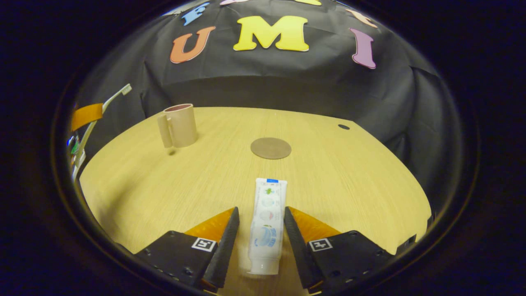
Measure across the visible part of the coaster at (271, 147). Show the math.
True size ≈ 9.2 cm
Edges: (250, 148), (291, 148)
Size in pixels = 291 − 250 = 41 px
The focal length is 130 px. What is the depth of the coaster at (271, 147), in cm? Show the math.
Depth = focal length × true size / size in pixels = 130 × 9.2 / 41 = 29.2 cm
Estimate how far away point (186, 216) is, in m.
0.13
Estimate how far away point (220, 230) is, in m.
0.09
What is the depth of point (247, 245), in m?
0.11
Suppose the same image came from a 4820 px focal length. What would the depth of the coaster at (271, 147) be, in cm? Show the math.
Depth = focal length × true size / size in pixels = 4820 × 9.2 / 41 = 1081.6 cm
